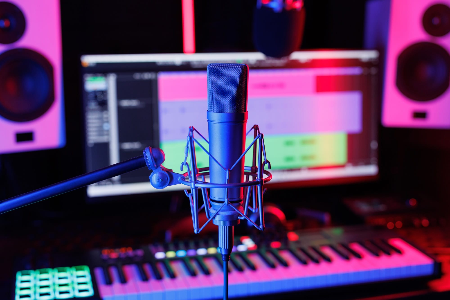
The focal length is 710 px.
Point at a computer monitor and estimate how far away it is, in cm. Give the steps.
Position in the image: (279, 102)
Endpoints: (85, 113), (375, 113)
Span in pixels = 375 - 85 = 290 px
Actual span ≈ 64.7 cm
Distance = focal length × actual span / span in pixels = 710 × 64.7 / 290 = 158.4 cm
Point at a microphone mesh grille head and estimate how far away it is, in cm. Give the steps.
Position in the image: (227, 88)
Endpoints: (227, 63), (227, 112)
Span in pixels = 112 - 63 = 49 px
Actual span ≈ 5.9 cm
Distance = focal length × actual span / span in pixels = 710 × 5.9 / 49 = 85.5 cm
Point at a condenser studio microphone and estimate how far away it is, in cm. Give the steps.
Position in the image: (226, 144)
Endpoints: (225, 260), (226, 63)
Span in pixels = √((226 - 225)² + (260 - 63)²) = 197 px
Actual span ≈ 23.8 cm
Distance = focal length × actual span / span in pixels = 710 × 23.8 / 197 = 85.8 cm
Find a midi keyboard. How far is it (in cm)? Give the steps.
Position in the image: (244, 268)
Endpoints: (17, 280), (433, 258)
Span in pixels = √((433 - 17)² + (280 - 258)²) = 417 px
Actual span ≈ 74.7 cm
Distance = focal length × actual span / span in pixels = 710 × 74.7 / 417 = 127.2 cm
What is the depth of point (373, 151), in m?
1.681
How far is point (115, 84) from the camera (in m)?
1.503
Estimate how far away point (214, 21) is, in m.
1.739
